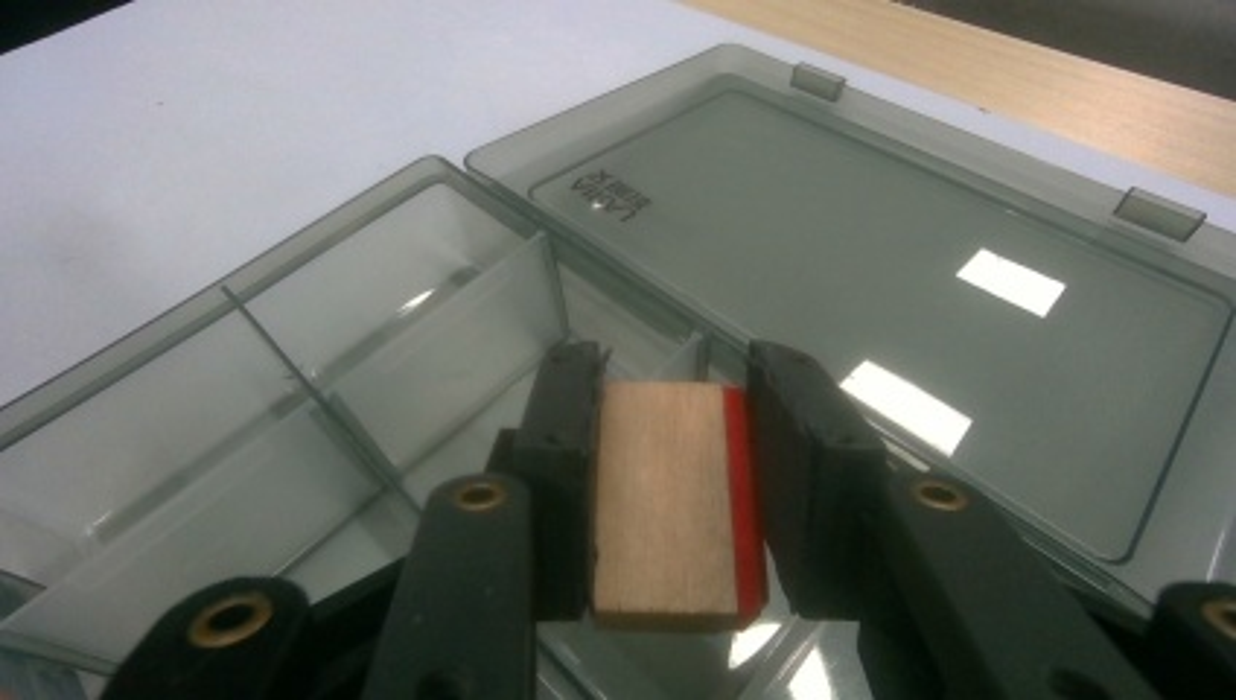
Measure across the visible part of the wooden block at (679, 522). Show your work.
Actual size ≈ 3.5 cm
Edge pixels: (679, 383), (679, 628)
Size in pixels = 628 - 383 = 245 px
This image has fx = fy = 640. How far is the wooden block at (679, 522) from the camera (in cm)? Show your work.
Depth = focal length * actual size / size in pixels = 640 * 3.5 / 245 = 9.1 cm
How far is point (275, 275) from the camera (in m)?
0.157
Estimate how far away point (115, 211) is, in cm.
23.9
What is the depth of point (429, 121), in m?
0.259
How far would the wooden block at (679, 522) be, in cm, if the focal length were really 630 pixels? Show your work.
Depth = focal length * actual size / size in pixels = 630 * 3.5 / 245 = 9.0 cm
